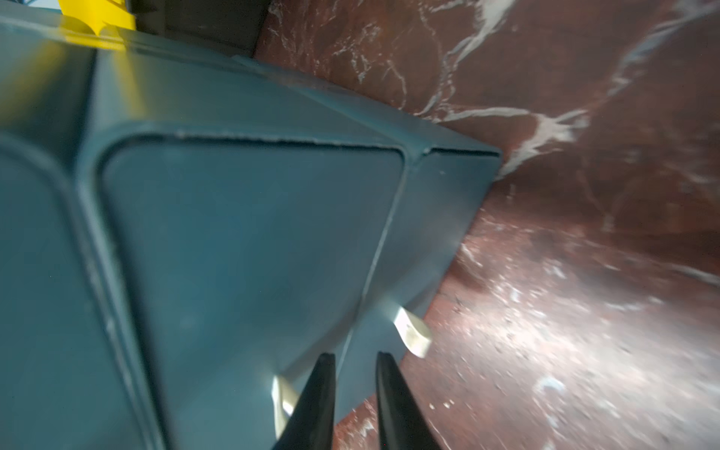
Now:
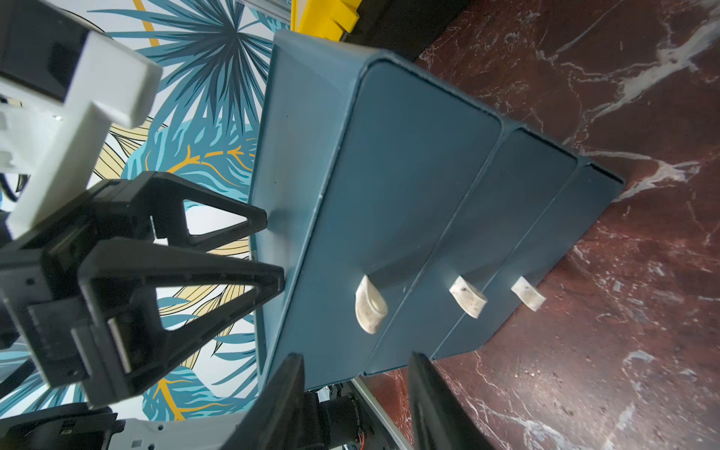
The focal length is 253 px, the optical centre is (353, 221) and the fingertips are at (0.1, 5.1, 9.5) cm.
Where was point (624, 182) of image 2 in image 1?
[499, 153]
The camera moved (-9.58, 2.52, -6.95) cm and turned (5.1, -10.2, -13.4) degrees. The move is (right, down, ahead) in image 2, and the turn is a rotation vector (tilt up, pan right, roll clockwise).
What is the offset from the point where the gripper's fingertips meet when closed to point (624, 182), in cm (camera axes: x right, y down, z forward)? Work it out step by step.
Match in image 1: (499, 153)
Lens distortion: small
Corrected for the turn = (499, 153) rotated by (-5.1, 10.2, 13.4) degrees = (575, 214)
Parallax in x = 575 - 624 = -49 px
Pixels from centre = 575 - 353 = 222 px
Depth = (focal length * move right - pixels from centre * move ahead) / parallax = (253 * (-9.58) - 222 * (-6.95)) / (-49) = (-2423.74 - (-1542.9)) / (-49) = -880.84 / (-49) = 18.0 cm
Right of the camera: about 19.3 cm
Down from the camera: about -2.6 cm
From the fingertips = (right, down, depth) - fingertips = (19.3, -2.6, 18.0) - (0.1, 5.1, 9.5) = (19.2, -7.7, 8.5) cm
Would the fingertips close on that exact spot? no
